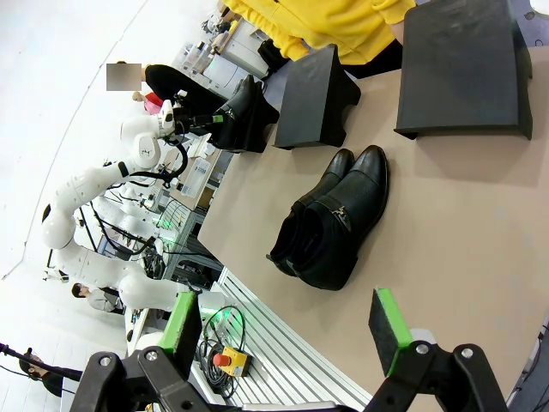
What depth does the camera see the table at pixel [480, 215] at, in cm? Measured from the camera, the table at pixel [480, 215] is 35 cm away.
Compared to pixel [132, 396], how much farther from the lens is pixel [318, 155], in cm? The depth of pixel [318, 155] minus the depth of pixel [132, 396] comes out to 65 cm.
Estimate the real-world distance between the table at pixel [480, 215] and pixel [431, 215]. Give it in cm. The segment joining the table at pixel [480, 215] and pixel [431, 215] has a length of 8 cm.
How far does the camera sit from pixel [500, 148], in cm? From the viewpoint of this photo, pixel [500, 148] is 35 cm away.
